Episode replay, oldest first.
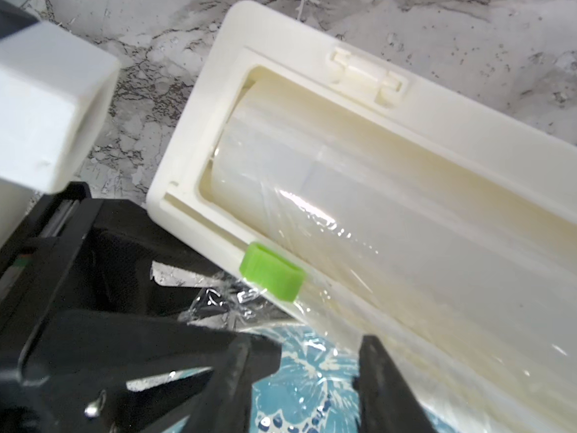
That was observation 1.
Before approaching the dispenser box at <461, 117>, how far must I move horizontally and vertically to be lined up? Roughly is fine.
Right 52 millimeters; up 54 millimeters.
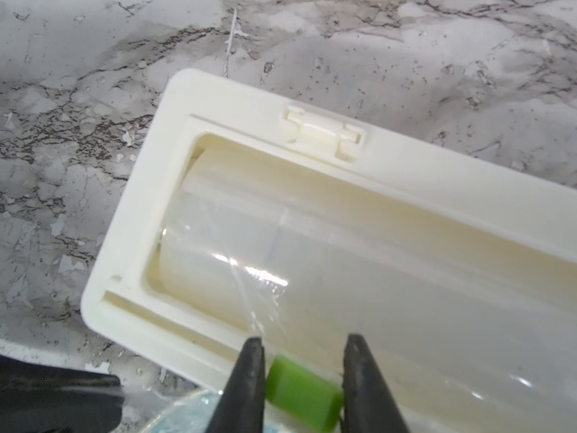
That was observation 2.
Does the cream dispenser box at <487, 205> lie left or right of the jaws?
Right.
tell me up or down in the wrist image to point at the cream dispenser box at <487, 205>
Up.
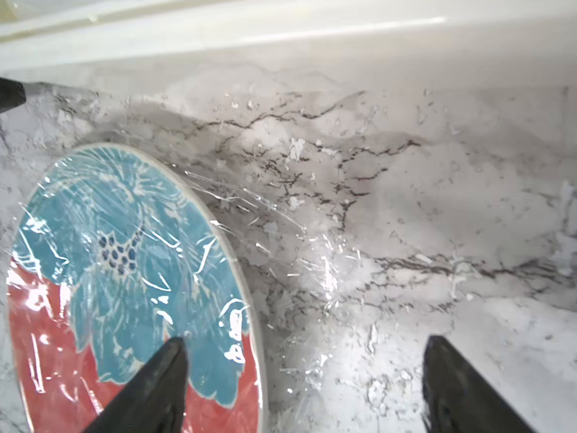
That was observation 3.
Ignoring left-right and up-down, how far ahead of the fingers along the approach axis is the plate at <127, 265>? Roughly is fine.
86 millimeters.
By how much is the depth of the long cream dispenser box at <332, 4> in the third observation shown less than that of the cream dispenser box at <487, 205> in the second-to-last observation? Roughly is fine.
26 millimeters.
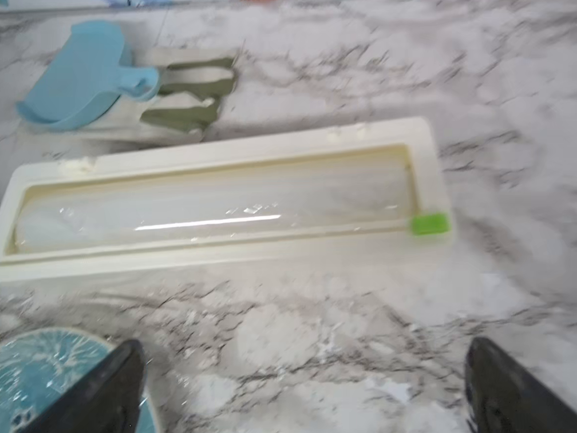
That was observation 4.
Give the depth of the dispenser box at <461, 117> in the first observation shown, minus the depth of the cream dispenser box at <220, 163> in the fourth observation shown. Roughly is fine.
-147 millimeters.
